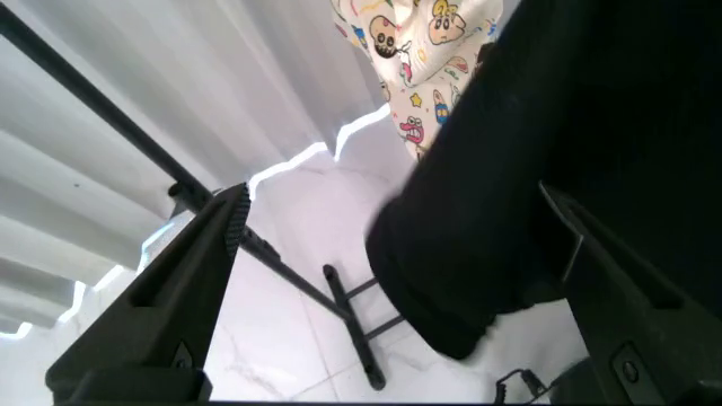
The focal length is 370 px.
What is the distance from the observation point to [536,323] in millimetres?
962

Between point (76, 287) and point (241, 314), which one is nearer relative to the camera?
point (241, 314)

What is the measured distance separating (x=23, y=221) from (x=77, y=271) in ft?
1.035

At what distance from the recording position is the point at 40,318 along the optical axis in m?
1.377

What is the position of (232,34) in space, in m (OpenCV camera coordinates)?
(-0.380, -0.513, 1.100)

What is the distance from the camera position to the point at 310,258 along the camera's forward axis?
125.9cm

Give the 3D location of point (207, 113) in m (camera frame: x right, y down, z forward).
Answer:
(-0.523, -0.314, 1.258)

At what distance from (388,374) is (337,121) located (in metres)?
0.981

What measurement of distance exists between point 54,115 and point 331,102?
890 millimetres

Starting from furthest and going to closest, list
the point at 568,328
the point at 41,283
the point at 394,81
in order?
the point at 41,283 → the point at 568,328 → the point at 394,81

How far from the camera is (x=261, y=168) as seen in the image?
153.1 centimetres

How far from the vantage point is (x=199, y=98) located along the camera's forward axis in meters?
1.206

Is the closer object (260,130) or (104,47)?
(104,47)

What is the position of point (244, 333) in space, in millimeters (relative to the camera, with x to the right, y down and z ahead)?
(-371, 416, 1183)

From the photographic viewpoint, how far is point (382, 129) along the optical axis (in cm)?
145.9

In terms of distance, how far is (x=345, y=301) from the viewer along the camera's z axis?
3.663 ft

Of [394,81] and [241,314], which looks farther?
[241,314]

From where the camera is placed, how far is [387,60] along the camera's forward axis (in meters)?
0.442

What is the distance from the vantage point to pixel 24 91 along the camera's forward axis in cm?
97.7

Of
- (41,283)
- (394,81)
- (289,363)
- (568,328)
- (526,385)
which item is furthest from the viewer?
(41,283)

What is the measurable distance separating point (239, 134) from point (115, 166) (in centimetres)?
44.0

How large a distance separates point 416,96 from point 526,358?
0.752 m

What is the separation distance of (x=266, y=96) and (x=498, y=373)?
113.4 centimetres
